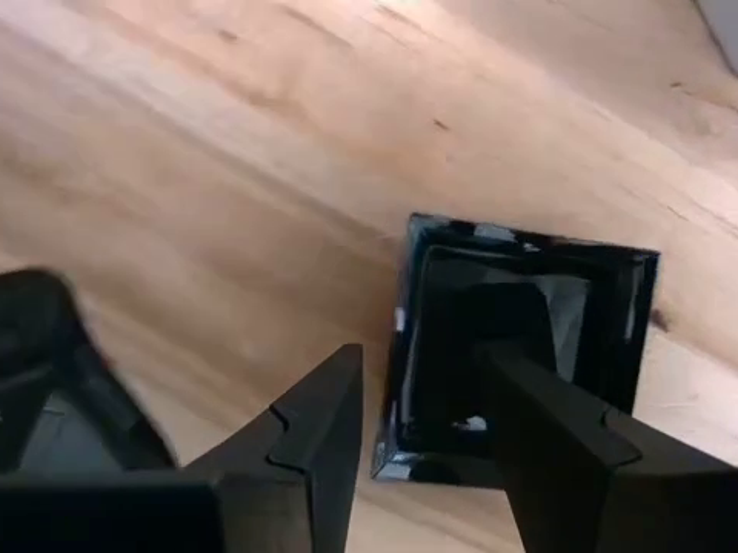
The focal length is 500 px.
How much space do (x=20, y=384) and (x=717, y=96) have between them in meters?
0.189

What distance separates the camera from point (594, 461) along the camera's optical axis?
0.195 ft

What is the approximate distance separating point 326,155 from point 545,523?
3.65 inches

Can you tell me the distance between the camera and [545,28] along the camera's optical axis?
0.423 ft

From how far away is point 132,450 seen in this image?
0.118 metres

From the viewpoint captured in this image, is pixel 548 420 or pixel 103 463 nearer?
pixel 548 420

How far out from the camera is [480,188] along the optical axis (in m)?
0.129

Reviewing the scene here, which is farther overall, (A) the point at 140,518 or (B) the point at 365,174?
(B) the point at 365,174

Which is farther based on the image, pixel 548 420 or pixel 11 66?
pixel 11 66

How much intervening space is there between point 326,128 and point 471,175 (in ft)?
0.128

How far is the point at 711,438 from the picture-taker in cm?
13.9

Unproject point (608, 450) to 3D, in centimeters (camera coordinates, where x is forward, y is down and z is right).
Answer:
(6.0, 2.2, 3.0)

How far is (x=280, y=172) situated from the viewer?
4.91 inches

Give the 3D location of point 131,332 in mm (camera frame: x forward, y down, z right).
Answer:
(123, 14, -58)

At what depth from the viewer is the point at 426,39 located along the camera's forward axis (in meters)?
0.126

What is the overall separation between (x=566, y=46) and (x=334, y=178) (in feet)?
0.233

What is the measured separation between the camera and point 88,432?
115mm

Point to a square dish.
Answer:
[526,346]
